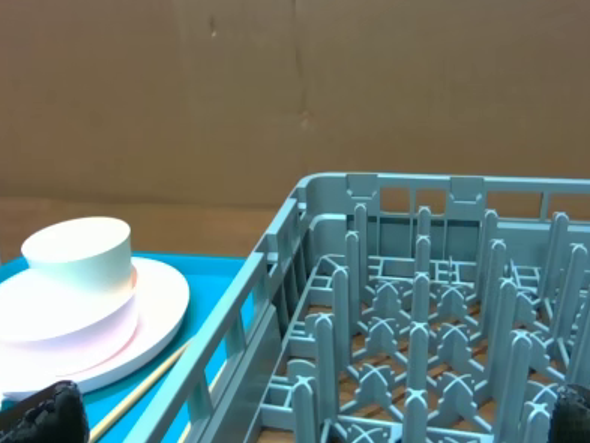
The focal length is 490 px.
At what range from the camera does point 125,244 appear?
0.381 meters

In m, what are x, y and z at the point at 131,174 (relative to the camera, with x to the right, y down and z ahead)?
(-0.229, -0.065, 0.696)

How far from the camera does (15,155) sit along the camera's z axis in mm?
742

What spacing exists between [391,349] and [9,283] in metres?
0.312

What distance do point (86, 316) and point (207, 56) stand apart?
358 mm

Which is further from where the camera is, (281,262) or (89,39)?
(89,39)

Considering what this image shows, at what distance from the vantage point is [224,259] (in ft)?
1.652

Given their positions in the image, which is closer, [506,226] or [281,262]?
[281,262]

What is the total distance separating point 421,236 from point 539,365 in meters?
0.135

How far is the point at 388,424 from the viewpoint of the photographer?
0.947 feet

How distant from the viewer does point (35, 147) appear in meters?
0.725

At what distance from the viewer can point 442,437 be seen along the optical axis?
11.19 inches

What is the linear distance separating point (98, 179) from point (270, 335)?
48.0cm

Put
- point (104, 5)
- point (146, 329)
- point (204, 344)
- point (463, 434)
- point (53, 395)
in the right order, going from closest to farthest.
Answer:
point (53, 395) < point (204, 344) < point (463, 434) < point (146, 329) < point (104, 5)

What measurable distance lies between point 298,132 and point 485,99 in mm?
220

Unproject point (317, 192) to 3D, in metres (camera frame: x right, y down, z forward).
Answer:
(0.022, -0.027, 0.460)

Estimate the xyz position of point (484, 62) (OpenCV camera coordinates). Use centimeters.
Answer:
(20.2, -17.0, 51.4)

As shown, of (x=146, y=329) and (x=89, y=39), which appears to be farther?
(x=89, y=39)

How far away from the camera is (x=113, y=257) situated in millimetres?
372

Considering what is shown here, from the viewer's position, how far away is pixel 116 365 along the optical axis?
1.145ft

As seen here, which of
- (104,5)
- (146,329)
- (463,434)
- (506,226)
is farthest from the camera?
(104,5)

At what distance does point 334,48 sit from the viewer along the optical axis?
55.1 centimetres

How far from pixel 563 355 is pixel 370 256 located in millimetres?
193
